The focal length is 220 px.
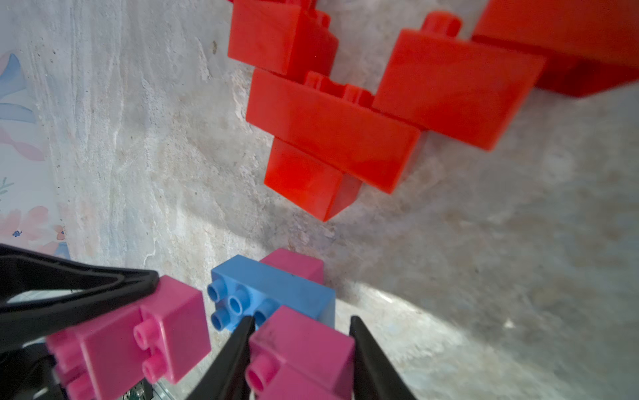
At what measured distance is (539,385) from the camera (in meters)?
0.083

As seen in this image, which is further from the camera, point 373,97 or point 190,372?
point 190,372

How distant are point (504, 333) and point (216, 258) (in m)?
0.177

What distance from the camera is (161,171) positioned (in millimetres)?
199

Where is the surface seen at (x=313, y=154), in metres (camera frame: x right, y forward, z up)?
(0.002, 0.079, 0.015)

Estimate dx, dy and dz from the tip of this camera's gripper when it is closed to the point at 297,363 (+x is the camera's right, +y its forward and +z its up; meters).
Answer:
(-0.004, -0.025, 0.003)

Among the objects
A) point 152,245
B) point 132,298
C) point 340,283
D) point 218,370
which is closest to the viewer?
point 218,370

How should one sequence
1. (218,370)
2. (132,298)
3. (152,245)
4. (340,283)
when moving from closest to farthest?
(218,370), (132,298), (340,283), (152,245)

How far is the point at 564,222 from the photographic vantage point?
0.233 ft

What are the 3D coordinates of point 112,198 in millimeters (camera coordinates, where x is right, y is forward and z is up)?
(-239, 277, 2)

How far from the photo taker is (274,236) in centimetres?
14.2

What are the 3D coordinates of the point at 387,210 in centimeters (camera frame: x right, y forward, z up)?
(3.6, 10.0, -0.4)

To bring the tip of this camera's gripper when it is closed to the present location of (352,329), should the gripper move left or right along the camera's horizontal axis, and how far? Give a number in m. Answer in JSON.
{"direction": "right", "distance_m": 0.018}

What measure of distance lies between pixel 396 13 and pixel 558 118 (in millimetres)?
62

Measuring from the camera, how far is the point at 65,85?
11.22 inches

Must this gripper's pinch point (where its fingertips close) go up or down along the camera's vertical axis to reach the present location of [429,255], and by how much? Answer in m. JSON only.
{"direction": "up", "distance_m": 0.029}

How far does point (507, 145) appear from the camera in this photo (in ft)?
0.244

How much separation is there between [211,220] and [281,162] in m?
0.111

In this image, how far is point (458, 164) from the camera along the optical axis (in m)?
0.083

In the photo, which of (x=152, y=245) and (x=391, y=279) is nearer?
(x=391, y=279)

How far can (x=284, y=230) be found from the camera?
136mm

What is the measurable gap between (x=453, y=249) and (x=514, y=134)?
1.68 inches

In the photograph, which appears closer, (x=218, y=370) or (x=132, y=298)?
(x=218, y=370)

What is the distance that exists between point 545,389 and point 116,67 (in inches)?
13.36

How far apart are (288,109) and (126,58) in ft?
0.665

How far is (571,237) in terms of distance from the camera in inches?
2.78

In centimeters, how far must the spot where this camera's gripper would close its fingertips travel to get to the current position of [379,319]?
4.1
